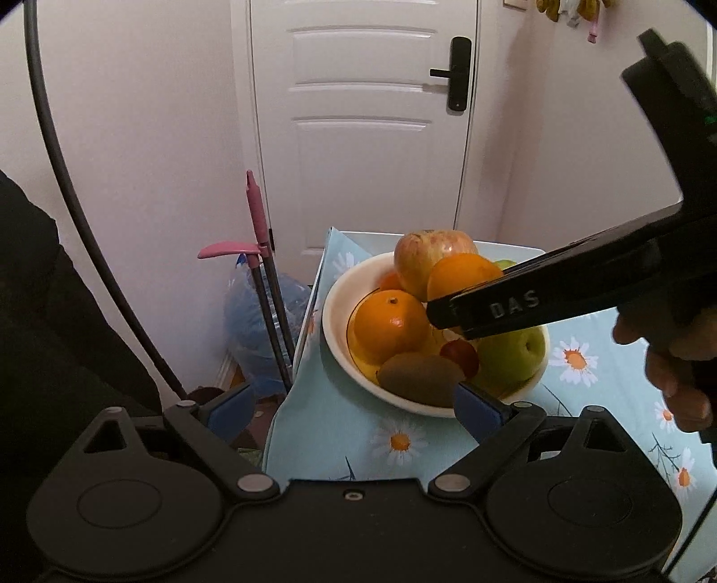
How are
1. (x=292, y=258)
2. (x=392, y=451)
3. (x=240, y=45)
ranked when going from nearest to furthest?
(x=392, y=451), (x=240, y=45), (x=292, y=258)

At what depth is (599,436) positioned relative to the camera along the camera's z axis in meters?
0.075

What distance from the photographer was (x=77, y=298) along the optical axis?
320mm

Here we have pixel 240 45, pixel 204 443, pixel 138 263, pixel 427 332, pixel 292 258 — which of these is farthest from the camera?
pixel 292 258

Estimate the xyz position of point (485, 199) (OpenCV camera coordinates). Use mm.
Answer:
(508, -433, 1188)

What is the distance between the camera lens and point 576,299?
0.093 meters

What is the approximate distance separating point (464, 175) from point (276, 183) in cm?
72.0

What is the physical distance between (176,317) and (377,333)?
76.4 cm

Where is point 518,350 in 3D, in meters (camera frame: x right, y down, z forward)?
(0.115, 0.028, 0.215)

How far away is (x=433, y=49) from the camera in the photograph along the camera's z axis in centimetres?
83.0

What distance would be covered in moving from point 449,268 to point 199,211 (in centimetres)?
90.2

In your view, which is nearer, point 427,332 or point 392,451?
point 392,451

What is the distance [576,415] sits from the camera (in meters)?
0.236

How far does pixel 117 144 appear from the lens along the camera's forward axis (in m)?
0.489

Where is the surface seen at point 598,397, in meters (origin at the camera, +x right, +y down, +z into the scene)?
(0.230, 0.082, 0.247)

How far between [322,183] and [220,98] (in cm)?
50.8

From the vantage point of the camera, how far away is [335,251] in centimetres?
33.7

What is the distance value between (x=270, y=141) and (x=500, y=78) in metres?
0.860

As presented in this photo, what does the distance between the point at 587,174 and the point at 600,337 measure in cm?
54.8

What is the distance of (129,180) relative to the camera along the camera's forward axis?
1.824ft

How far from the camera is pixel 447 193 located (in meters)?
1.192

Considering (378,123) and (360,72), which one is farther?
(378,123)

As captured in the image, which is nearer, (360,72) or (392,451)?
(392,451)
